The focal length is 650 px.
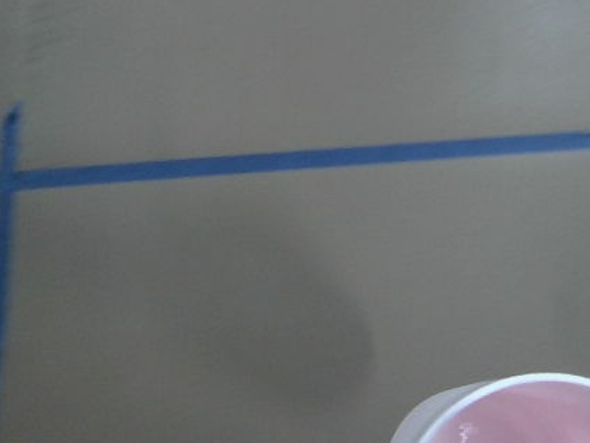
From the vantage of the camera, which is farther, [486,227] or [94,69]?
[94,69]

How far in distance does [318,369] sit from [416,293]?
60 millimetres

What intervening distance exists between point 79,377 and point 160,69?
162mm

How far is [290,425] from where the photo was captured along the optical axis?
1.045ft

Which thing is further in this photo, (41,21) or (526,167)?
(41,21)

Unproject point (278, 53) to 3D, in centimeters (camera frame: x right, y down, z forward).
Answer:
(-0.9, -9.0, 34.8)

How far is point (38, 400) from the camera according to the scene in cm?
33.4

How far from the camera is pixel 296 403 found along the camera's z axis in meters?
0.320

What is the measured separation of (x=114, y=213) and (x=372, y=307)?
0.139 m

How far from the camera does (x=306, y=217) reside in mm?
331

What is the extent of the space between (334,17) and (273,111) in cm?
6.2

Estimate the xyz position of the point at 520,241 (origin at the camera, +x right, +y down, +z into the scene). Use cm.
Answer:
(11.3, 1.0, 32.2)

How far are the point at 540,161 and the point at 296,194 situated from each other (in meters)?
0.127

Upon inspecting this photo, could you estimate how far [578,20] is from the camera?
0.340 m

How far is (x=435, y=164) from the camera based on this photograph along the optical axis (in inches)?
13.07

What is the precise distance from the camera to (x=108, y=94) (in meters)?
0.350

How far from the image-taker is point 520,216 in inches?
12.74

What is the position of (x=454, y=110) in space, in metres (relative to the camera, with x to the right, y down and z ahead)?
(0.084, -0.059, 0.336)

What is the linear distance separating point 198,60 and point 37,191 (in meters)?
0.107

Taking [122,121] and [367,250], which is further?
[122,121]

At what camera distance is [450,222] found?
32.5 centimetres
